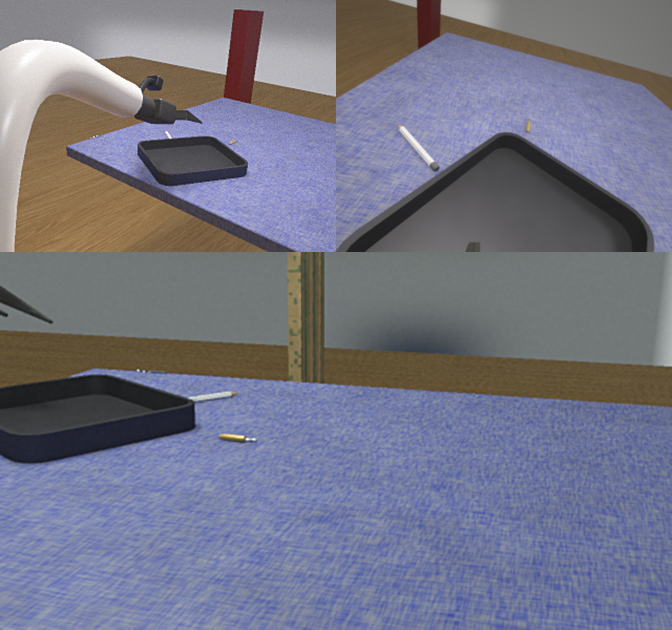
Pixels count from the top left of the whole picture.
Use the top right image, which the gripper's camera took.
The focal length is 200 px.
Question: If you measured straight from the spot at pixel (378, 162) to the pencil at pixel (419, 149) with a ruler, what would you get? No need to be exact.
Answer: approx 5 cm

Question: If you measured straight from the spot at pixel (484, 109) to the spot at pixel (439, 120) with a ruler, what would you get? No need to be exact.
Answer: approx 9 cm

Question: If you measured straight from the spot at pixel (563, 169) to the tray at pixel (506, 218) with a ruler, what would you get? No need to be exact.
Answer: approx 10 cm

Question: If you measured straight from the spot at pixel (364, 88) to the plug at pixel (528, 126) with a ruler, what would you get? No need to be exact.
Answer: approx 29 cm

